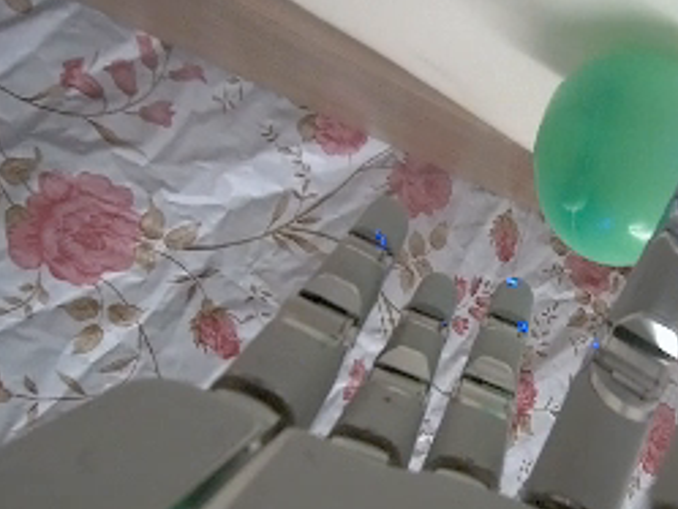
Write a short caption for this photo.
Grey robot hand over a floral sheet
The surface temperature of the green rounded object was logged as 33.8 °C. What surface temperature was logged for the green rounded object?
33.8 °C
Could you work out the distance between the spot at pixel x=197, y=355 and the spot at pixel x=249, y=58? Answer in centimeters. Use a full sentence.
Between the spot at pixel x=197, y=355 and the spot at pixel x=249, y=58, the distance is 22.2 cm.
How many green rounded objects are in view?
One
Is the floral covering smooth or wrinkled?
Wrinkled
